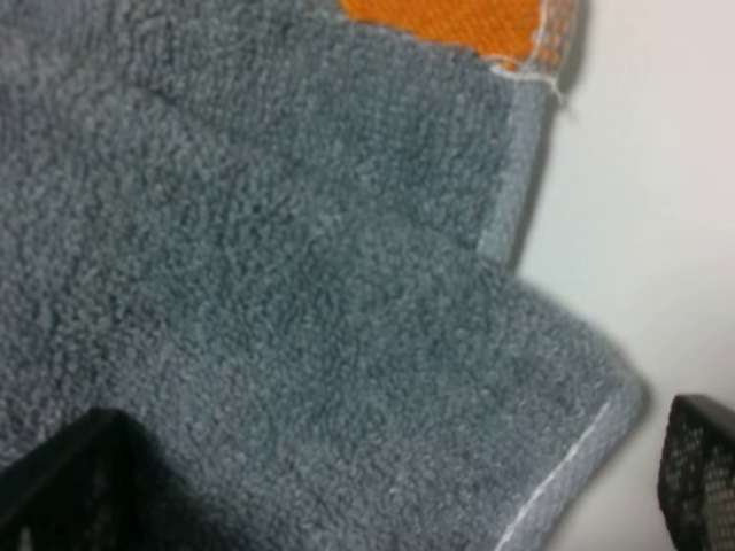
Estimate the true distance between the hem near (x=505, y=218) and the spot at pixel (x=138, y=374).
62 mm

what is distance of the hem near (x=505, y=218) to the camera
107 mm

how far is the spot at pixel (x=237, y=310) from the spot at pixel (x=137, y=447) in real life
27 mm

